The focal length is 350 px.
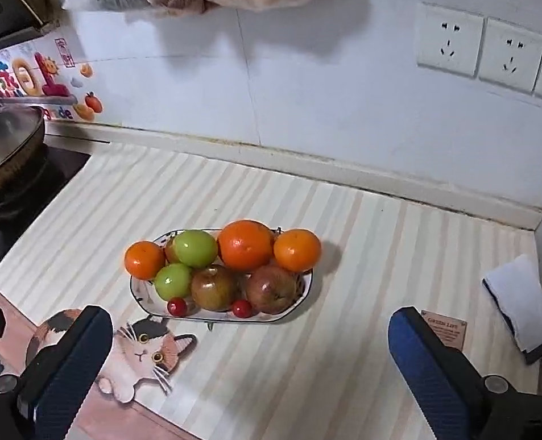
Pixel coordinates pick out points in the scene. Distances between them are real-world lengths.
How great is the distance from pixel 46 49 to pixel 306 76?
659mm

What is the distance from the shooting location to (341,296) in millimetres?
496

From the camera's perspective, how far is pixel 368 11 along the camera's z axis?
1.296 feet

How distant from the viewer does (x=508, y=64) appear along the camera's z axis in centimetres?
35.6

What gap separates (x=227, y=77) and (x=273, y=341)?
43.6 cm

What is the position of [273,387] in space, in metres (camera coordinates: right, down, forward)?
(0.006, 0.216, 0.418)

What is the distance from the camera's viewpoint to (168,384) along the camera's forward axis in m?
0.428

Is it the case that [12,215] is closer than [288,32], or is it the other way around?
[288,32]

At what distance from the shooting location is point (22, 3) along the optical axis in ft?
1.465

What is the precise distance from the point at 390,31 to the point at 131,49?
1.573 ft

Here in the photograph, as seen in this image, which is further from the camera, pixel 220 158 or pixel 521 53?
pixel 220 158

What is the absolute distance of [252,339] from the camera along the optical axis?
466 mm

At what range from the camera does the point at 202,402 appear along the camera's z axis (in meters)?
0.410

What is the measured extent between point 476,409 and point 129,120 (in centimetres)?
84.4

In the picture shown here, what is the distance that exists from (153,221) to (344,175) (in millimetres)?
363

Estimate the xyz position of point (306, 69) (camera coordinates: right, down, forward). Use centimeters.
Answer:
(5.7, -23.2, 50.7)

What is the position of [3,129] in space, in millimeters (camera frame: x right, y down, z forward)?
(-615, -208, 620)

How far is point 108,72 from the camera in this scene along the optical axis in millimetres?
661

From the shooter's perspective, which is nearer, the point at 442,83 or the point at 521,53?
the point at 521,53

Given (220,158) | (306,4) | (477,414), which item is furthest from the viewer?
(220,158)

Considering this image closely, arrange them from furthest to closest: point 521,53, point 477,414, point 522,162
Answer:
point 522,162
point 521,53
point 477,414

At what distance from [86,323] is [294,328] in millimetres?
405

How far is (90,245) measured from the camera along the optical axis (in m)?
0.608
